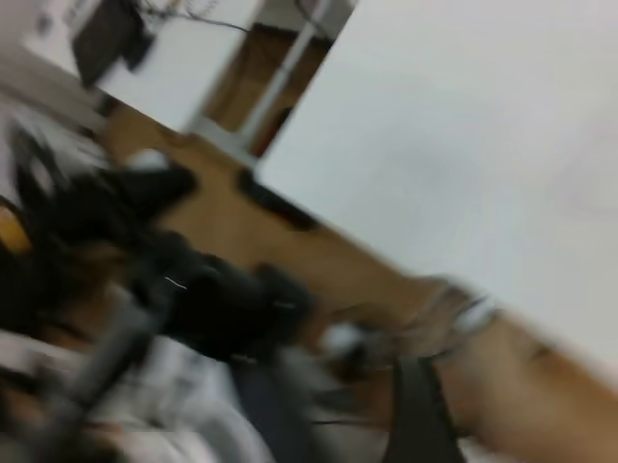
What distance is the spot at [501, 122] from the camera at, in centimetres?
76
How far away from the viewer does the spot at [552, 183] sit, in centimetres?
69
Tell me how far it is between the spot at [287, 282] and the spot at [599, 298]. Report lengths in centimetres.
33
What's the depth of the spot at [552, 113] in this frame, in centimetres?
72
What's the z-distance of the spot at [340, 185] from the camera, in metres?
0.90
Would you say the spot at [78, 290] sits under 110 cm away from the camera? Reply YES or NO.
NO.
